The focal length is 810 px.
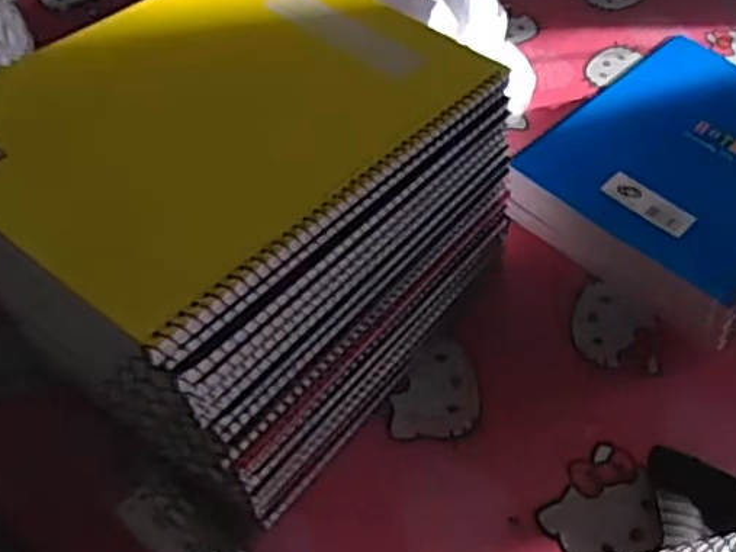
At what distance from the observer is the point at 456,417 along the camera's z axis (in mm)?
547

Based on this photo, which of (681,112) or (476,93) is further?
(681,112)

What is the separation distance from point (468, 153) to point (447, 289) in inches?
4.54

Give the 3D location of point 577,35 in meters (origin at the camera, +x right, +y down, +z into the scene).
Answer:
(0.217, -0.251, 0.808)

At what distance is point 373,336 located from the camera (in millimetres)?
505

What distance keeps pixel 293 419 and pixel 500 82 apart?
0.223m

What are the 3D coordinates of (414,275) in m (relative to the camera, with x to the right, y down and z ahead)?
(0.031, -0.001, 0.509)

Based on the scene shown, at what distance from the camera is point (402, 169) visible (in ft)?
1.396

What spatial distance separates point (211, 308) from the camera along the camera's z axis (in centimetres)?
37.2

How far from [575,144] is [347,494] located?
304 mm

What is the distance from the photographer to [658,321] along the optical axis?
579 mm

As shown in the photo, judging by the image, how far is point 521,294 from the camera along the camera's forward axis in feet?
1.971

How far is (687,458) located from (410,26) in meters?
0.318

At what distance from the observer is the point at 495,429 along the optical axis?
541mm

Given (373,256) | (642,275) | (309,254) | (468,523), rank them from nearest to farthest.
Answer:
(309,254) → (373,256) → (468,523) → (642,275)

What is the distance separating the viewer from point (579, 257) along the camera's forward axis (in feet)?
2.037

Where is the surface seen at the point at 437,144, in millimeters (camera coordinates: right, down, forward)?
(39, -72, 439)

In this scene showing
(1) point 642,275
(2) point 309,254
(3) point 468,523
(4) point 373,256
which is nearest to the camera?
(2) point 309,254

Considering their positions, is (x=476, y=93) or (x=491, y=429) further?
(x=491, y=429)

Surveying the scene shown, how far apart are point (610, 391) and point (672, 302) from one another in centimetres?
9.3

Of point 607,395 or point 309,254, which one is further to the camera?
point 607,395

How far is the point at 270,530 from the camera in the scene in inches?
20.18

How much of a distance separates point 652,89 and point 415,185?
0.312 metres
